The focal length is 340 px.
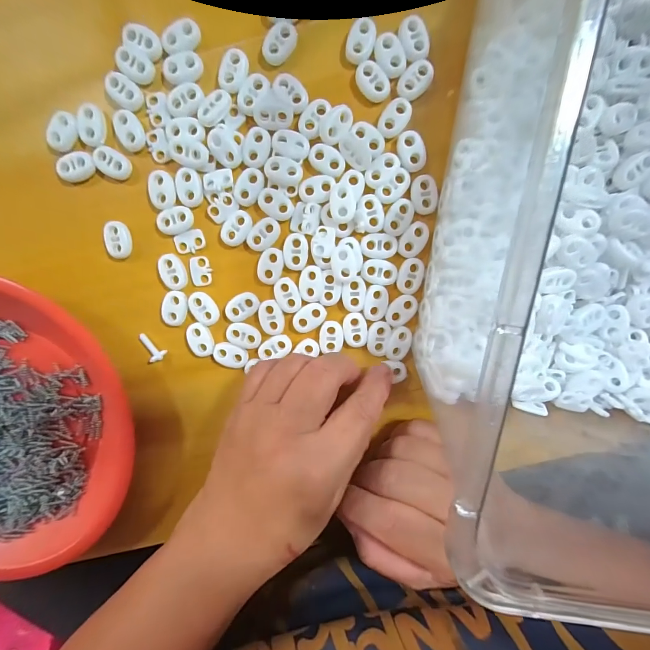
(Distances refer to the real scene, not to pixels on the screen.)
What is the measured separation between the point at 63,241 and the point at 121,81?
3.99 inches

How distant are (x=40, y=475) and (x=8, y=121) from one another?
0.224 metres

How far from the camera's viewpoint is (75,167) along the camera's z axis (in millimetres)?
202

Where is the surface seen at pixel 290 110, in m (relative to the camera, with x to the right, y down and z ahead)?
(-0.019, -0.122, 0.196)

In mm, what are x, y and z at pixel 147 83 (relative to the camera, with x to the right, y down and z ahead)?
(-103, -139, 199)

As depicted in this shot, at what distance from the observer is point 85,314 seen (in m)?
0.215

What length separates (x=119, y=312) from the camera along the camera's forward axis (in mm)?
219

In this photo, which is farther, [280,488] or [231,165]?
[231,165]

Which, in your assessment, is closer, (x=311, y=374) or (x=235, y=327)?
(x=311, y=374)

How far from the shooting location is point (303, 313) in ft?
0.712

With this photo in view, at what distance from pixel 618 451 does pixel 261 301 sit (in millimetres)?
243

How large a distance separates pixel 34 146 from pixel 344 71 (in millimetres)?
193

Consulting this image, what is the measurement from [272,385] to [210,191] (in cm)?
12.2

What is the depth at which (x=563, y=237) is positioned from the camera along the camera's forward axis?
0.184m

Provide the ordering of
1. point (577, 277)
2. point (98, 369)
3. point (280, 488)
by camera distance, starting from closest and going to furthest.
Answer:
point (280, 488), point (577, 277), point (98, 369)

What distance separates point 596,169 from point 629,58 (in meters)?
0.059

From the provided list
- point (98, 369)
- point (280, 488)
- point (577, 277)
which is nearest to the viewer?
point (280, 488)

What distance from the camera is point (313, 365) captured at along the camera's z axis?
0.582 ft

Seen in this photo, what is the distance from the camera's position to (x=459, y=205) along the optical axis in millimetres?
178

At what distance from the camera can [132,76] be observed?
0.641 ft

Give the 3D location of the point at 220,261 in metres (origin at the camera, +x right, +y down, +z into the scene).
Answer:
(-0.066, -0.040, 0.217)

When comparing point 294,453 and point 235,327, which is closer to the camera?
point 294,453

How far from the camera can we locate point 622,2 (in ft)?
0.573
